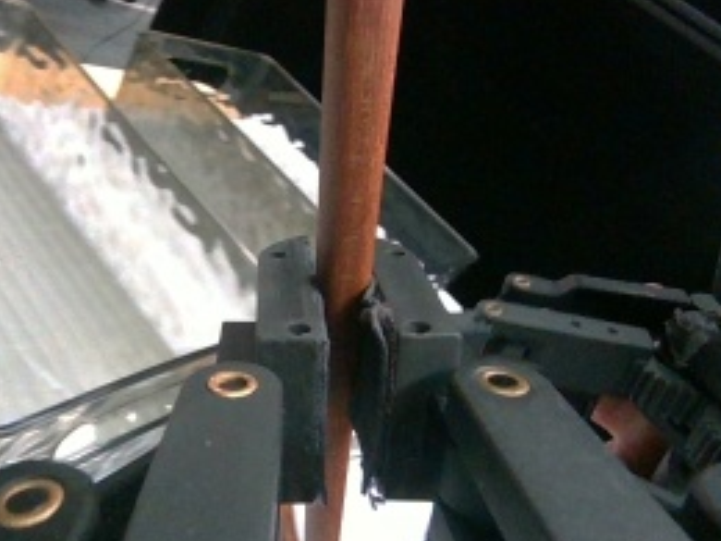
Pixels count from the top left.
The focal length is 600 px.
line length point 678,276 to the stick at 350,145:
43.3 in
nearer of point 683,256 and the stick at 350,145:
the stick at 350,145
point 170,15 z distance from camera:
55.7 in
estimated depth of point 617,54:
41.3 in
